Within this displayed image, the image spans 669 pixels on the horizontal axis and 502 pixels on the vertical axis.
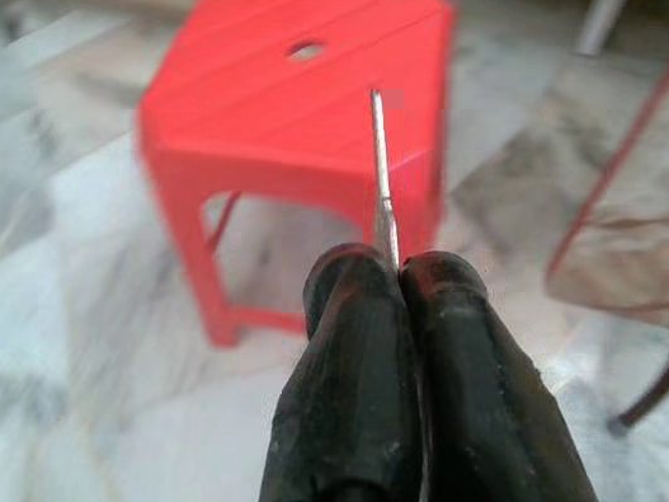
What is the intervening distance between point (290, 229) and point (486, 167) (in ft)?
1.256

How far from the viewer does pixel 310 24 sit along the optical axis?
0.500m

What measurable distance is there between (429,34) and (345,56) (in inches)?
3.40

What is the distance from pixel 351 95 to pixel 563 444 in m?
0.421

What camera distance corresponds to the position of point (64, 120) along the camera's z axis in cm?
105.0

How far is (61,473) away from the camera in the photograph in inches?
28.55

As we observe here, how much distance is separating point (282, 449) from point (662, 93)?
37.7 cm

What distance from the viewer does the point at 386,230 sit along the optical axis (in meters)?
0.112

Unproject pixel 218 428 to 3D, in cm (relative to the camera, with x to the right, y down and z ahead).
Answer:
(-16.5, 25.5, 74.3)

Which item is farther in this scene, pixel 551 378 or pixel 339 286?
pixel 551 378

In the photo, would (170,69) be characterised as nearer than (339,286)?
No

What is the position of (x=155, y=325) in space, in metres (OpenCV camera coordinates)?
(-0.283, 0.119, 0.826)

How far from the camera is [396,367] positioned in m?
0.061

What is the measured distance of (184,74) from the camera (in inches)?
18.60

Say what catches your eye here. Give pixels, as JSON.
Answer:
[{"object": "thin silvery key", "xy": [381, 182]}]

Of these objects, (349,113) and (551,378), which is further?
(551,378)

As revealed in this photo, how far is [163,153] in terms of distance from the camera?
1.437ft

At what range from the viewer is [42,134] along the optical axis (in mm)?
1034
